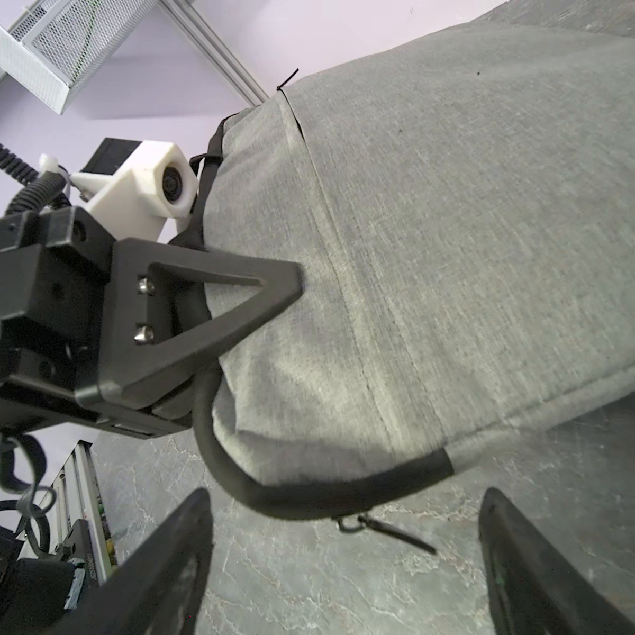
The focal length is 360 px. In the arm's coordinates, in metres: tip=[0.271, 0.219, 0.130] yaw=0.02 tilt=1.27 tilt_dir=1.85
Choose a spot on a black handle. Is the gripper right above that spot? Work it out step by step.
Black handle: at (326, 495)
Spot straight below the gripper: (342, 514)
Gap right in the picture ≈ -0.005 m
Gap up in the picture ≈ 0.005 m
Picture right, in the arm's axes = (cos(yaw), sin(yaw)) = (cos(0.02), sin(0.02)) = (1.000, 0.020)
Picture up, in the arm's axes = (-sin(yaw), cos(yaw)) = (-0.020, 1.000)
Move = gap right · picture right + gap up · picture up = -0.005 · (1.000, 0.020) + 0.005 · (-0.020, 1.000) = (-0.005, 0.005) m
Target = tip + move = (0.271, 0.219) + (-0.005, 0.005) = (0.266, 0.224) m
Length of the move = √((-0.005)² + 0.005²) = 0.007 m
Lined up (within 0.02 m)? 0.007 < 0.02, so yes
